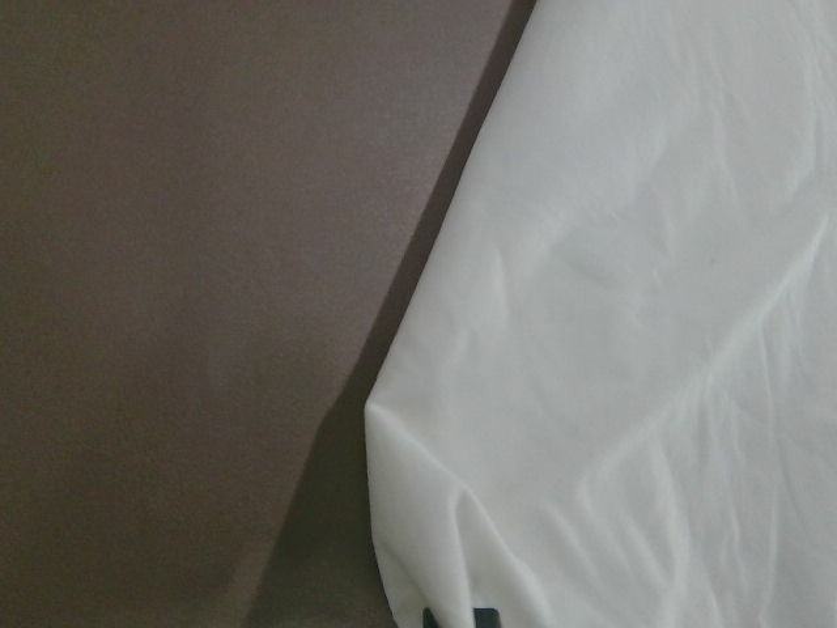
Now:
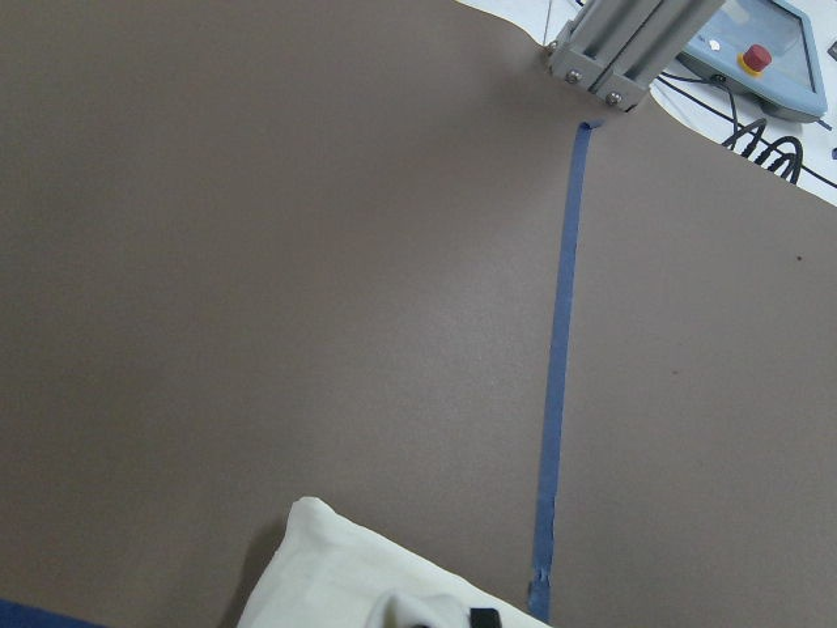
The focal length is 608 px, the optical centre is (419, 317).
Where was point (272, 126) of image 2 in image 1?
out of view
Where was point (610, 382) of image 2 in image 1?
out of view
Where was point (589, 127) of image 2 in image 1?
out of view
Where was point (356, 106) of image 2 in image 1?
out of view
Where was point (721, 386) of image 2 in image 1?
out of view
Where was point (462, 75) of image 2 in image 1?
out of view
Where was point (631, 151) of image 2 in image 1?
out of view
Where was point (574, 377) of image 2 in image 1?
out of view
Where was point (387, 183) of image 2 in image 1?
out of view
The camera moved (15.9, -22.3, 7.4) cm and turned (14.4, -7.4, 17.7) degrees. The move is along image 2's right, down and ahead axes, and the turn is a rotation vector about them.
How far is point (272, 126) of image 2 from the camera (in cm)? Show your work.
Match in image 1: out of view, so can't triangulate
Estimated depth ≈ 31.0 cm
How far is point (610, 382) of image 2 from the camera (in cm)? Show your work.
Match in image 1: out of view, so can't triangulate
Estimated depth ≈ 31.9 cm
